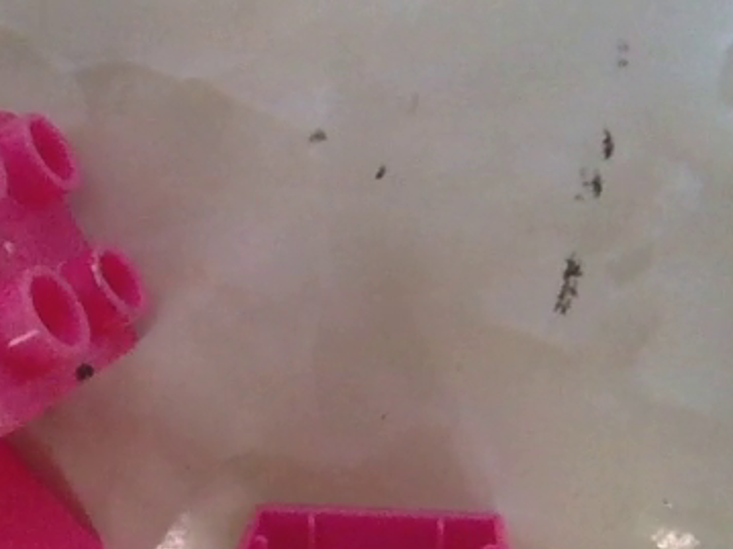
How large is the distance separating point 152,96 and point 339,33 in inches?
0.90

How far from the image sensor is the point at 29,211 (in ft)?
0.284

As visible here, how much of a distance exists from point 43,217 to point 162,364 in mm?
23

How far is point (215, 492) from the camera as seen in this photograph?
0.334ft

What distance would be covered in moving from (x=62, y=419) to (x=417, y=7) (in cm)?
6.7

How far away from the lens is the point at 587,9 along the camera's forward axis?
0.290 feet

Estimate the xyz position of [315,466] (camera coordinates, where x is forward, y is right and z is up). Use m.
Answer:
(0.100, -0.006, -0.024)

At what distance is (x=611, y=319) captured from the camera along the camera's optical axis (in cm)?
9.4

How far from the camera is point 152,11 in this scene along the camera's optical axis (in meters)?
0.093

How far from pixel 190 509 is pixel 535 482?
0.044 meters

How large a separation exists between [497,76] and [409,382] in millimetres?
37

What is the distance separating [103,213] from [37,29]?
0.022m

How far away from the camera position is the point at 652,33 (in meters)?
0.088

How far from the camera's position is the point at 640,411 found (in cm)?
9.5

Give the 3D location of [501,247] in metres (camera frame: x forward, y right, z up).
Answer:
(0.093, 0.015, 0.003)

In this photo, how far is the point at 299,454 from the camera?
0.328 feet

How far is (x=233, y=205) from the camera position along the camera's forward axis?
0.313ft

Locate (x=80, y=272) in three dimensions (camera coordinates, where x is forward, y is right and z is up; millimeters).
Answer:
(85, -31, 0)
